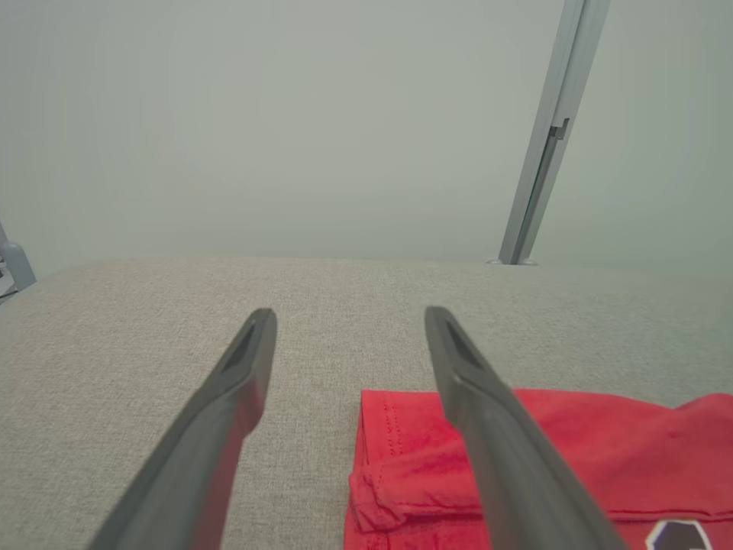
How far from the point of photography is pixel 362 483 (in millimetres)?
171

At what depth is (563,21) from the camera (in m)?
0.613

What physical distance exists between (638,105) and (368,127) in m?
0.485

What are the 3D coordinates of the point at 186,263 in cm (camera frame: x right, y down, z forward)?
(-19.9, -1.3, 41.0)

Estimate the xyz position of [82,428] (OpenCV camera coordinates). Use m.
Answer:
(-0.168, 0.090, 0.209)

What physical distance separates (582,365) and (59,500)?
1.097 feet

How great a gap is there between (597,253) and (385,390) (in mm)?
757

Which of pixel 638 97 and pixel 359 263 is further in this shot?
pixel 638 97

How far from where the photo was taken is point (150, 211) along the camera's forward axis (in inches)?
28.74

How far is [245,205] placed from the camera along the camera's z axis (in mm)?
735

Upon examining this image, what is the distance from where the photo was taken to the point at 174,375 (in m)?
0.249

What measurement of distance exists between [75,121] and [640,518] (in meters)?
0.895

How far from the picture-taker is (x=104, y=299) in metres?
0.342

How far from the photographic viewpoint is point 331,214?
29.50 inches

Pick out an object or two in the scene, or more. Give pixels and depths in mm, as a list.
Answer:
- red hem (405, 457): 176 mm

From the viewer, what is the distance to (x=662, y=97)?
664 millimetres

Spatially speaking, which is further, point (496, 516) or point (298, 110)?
point (298, 110)

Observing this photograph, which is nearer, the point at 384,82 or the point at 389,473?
the point at 389,473
